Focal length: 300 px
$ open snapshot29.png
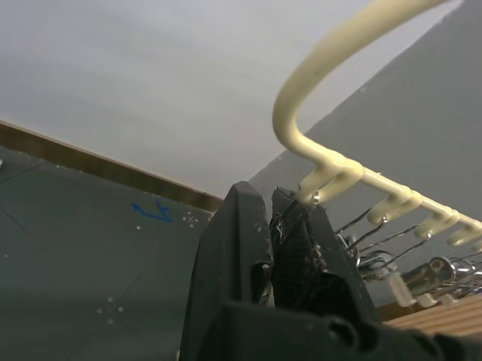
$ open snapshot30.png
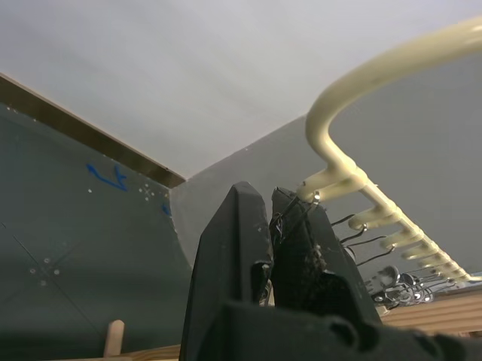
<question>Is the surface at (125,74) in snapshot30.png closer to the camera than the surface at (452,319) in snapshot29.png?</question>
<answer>No</answer>
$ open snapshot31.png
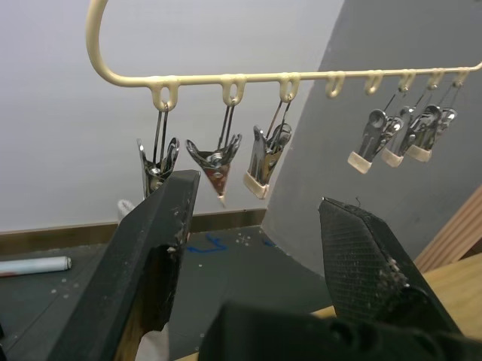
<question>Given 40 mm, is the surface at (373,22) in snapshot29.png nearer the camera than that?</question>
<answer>No</answer>
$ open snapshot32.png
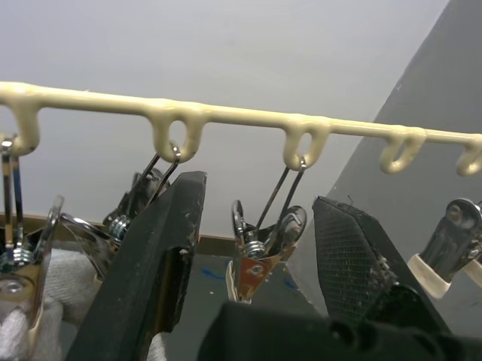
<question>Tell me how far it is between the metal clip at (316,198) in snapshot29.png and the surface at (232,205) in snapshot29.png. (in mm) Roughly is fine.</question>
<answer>24</answer>
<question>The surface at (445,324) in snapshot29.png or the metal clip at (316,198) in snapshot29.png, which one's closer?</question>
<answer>metal clip at (316,198) in snapshot29.png</answer>
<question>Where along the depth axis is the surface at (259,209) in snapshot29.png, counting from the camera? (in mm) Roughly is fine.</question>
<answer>76</answer>
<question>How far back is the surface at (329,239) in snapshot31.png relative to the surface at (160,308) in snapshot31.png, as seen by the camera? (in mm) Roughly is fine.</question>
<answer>26</answer>
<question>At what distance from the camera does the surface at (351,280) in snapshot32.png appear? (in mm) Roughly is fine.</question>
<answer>75</answer>
